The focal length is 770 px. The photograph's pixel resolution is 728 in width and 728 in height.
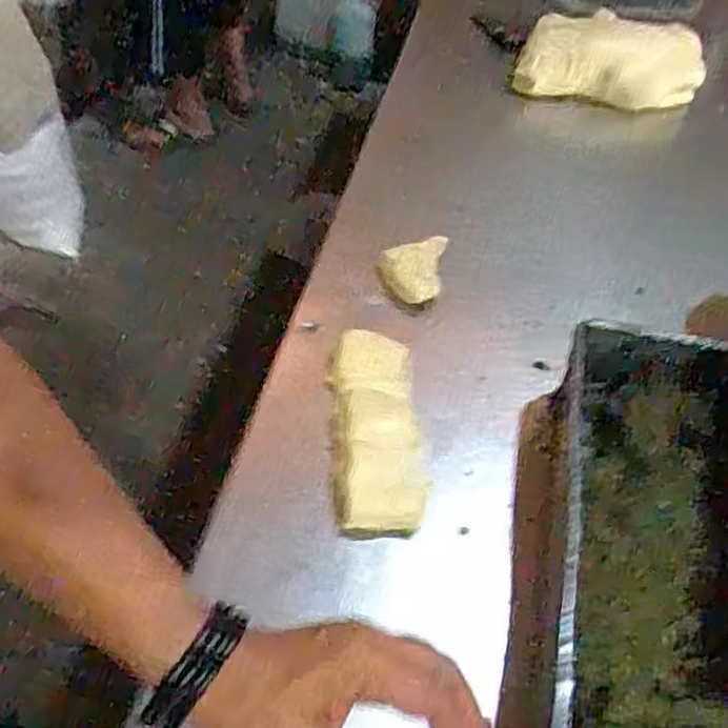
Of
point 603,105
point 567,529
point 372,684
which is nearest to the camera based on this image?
point 372,684

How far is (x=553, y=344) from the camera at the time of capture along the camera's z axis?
637 millimetres

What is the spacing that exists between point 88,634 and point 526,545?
0.957 feet

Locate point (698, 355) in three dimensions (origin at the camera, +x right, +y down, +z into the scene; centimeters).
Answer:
(24.4, -0.7, 56.5)

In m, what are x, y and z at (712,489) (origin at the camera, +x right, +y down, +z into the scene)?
(0.226, 0.082, 0.501)

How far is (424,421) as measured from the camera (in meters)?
0.570

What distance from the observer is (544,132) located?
96.7cm

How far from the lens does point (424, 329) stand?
2.136 feet

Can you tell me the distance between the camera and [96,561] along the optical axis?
34.6cm

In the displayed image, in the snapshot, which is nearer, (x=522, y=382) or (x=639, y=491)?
(x=639, y=491)

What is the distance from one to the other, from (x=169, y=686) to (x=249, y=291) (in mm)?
220

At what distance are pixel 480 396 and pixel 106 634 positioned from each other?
1.115 ft

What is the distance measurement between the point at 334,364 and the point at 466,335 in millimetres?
124

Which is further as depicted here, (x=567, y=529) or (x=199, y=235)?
(x=567, y=529)

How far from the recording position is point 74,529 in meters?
0.342

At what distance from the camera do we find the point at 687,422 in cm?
54.0

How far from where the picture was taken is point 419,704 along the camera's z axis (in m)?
0.345

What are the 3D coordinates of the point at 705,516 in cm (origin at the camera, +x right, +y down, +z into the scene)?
(21.6, 9.6, 48.8)

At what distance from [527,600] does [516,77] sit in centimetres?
61.2

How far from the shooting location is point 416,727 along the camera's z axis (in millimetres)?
339

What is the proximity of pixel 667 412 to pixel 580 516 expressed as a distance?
105 millimetres

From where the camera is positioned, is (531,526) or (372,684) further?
(531,526)

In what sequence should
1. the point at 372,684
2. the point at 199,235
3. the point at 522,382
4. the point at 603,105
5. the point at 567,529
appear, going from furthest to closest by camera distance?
the point at 603,105 > the point at 522,382 > the point at 567,529 > the point at 199,235 > the point at 372,684
